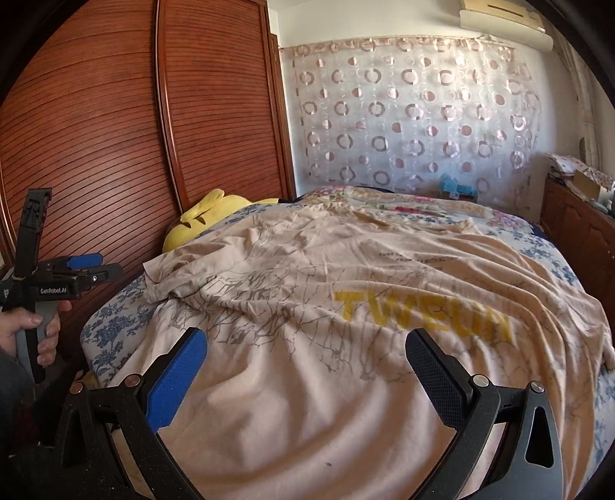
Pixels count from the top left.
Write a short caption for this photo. A gripper faces a beige T-shirt spread out on a bed.
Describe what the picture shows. A bedroom with a large beige T-shirt laid over a bed with floral bedding, a wooden wardrobe on the left, a circle-patterned curtain at the back and a hand holding a gripper device at the left edge.
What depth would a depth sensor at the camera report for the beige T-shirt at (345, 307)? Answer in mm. 221mm
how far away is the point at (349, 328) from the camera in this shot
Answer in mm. 193mm
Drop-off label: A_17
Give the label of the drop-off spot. A_17
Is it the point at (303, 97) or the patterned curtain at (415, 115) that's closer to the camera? the patterned curtain at (415, 115)
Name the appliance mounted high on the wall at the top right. An air conditioner
